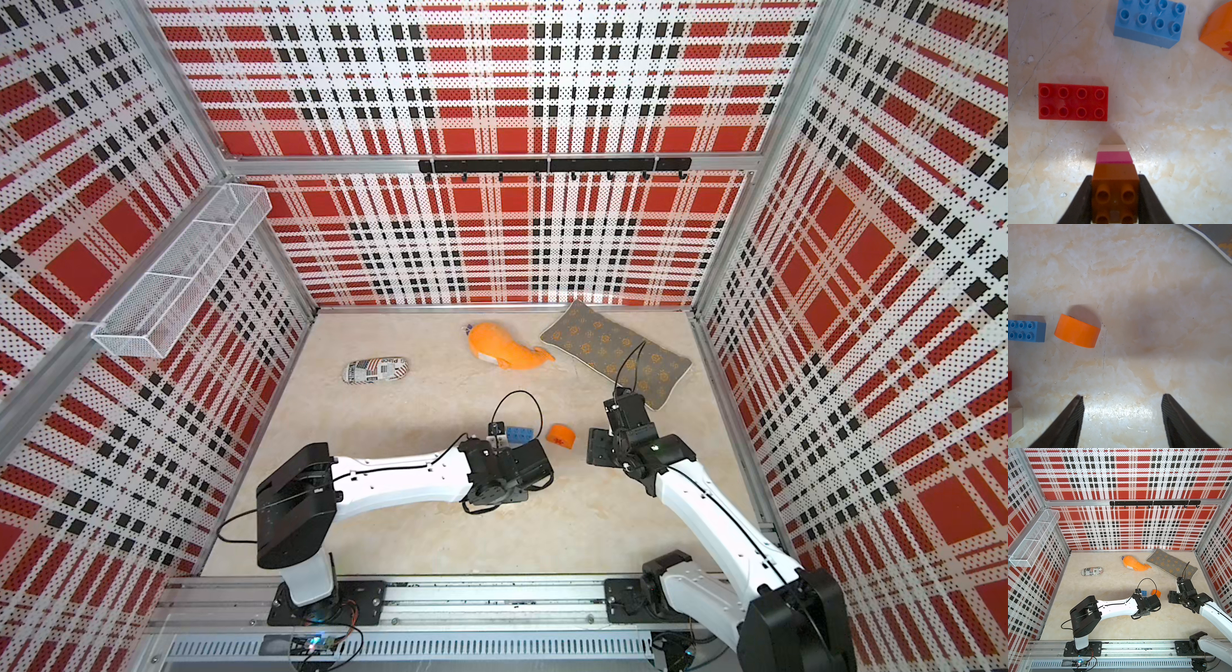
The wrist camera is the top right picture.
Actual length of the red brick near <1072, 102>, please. 2.5 in.
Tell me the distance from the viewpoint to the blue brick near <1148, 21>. 4.6 in.
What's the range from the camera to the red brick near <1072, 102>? 4.6 in.
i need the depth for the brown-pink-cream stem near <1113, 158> 4.3 in.
